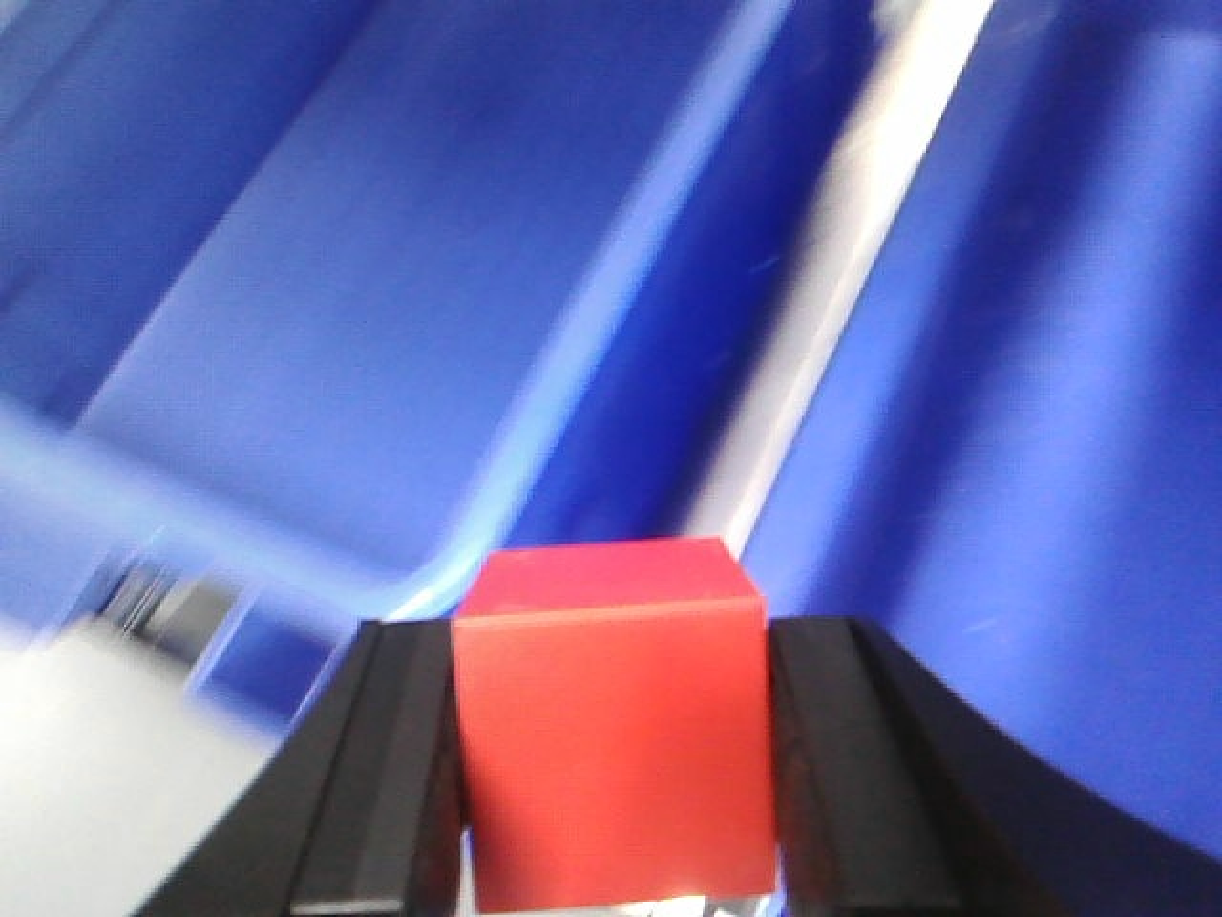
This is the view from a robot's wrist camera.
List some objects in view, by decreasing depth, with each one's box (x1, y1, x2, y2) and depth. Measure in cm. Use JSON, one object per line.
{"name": "blue plastic bin", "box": [0, 0, 874, 714], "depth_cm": 48.6}
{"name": "blue plastic bin", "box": [747, 0, 1222, 858], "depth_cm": 40.4}

